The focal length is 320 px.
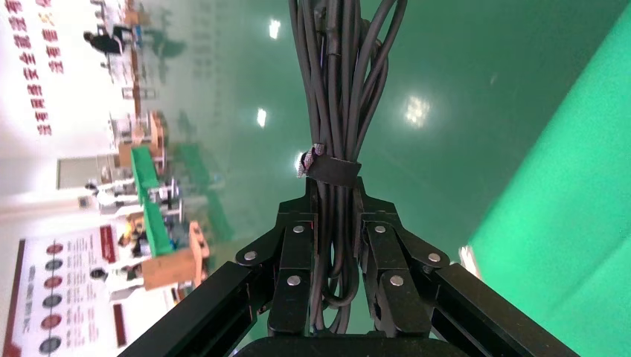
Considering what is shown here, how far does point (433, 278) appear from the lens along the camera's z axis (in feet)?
0.336

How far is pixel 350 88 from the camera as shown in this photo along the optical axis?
13.4cm

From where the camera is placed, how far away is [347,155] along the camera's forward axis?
0.141 m

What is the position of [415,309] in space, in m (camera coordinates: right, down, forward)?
(0.026, 0.033, 0.084)

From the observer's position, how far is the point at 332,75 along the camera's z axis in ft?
0.430

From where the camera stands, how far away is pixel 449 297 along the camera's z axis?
0.320ft

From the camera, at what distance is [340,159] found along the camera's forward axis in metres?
0.139

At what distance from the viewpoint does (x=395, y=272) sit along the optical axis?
0.097 m

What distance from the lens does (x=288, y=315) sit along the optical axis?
0.082m

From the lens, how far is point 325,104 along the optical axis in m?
0.135
